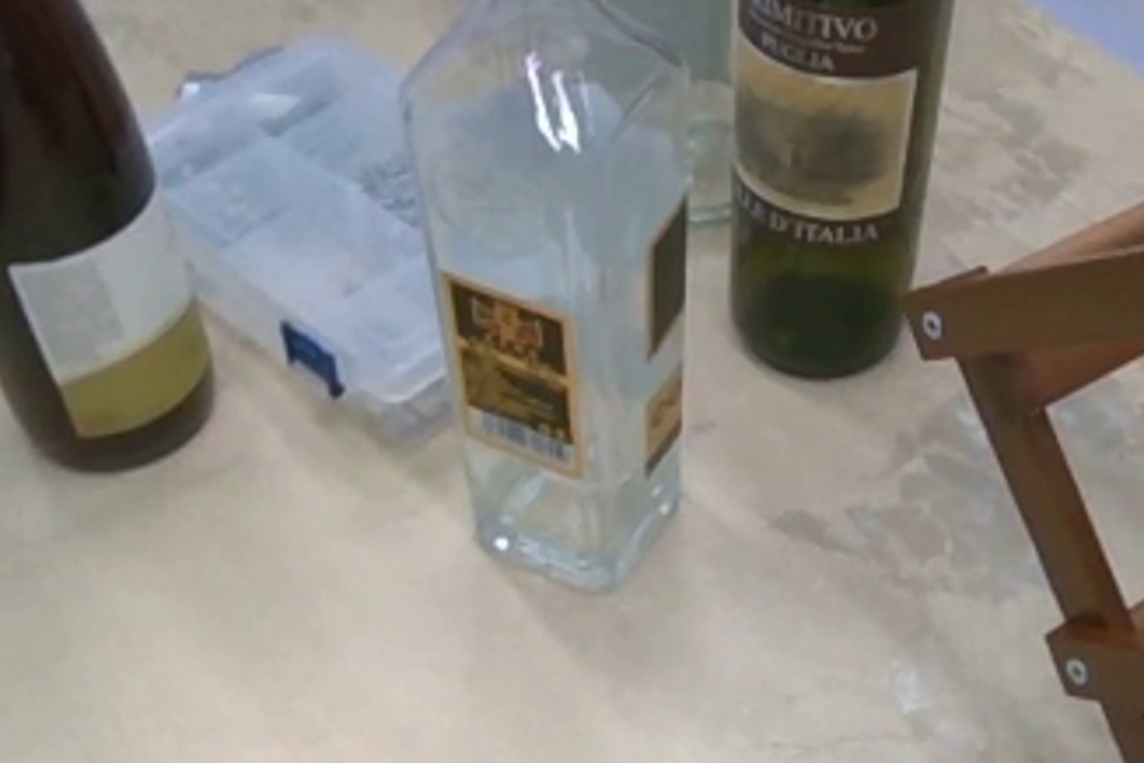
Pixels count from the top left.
Which vertical direction in the frame gets the label over to the wine bottle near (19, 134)?
Up
Move the wine bottle, not the camera: which way, horizontally, gets it centred in the image?
Right
Do you think the label is too wide for the gripper fingers if they open to 1 inch?
Yes
Say right or left: which way should the label move to be centred horizontally in this photo?
Right
